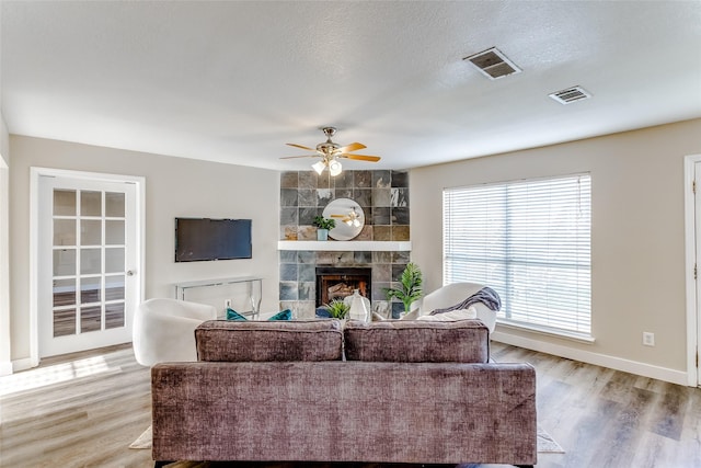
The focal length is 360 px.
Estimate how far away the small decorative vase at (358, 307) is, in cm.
325.8
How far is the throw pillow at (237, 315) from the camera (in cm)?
248.1
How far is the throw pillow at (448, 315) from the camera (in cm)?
231.1
